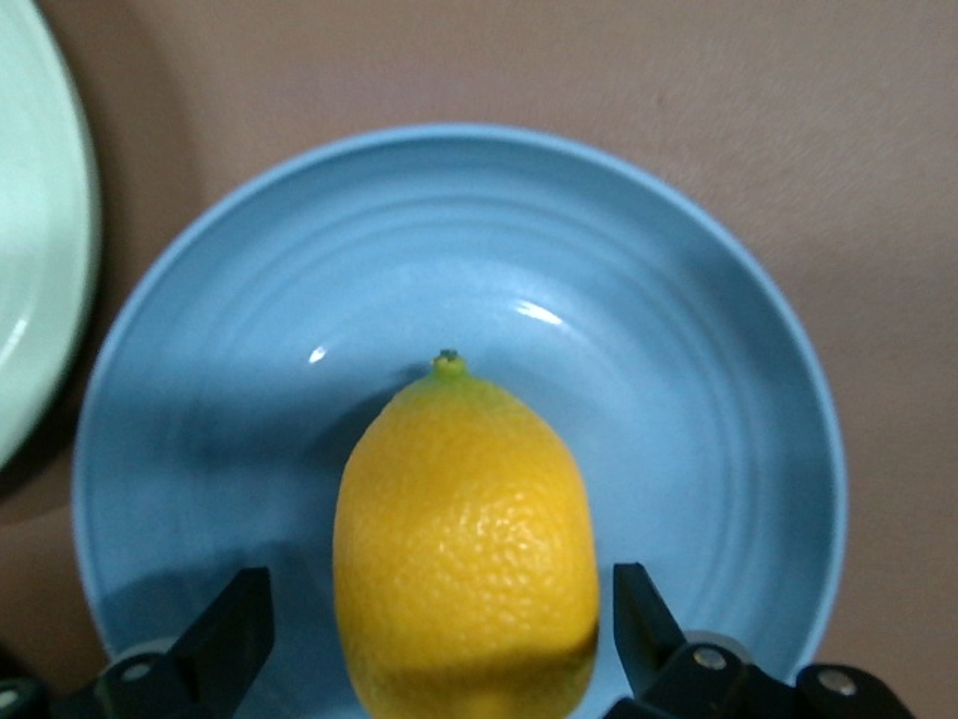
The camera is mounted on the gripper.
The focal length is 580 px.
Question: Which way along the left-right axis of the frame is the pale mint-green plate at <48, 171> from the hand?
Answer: left

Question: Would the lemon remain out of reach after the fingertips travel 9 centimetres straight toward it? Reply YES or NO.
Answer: NO

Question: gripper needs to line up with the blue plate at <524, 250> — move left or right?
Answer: right

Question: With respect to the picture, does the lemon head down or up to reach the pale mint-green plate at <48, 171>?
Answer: up

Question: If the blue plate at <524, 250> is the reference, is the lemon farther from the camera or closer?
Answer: closer

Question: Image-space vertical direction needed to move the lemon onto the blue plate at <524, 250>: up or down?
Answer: up

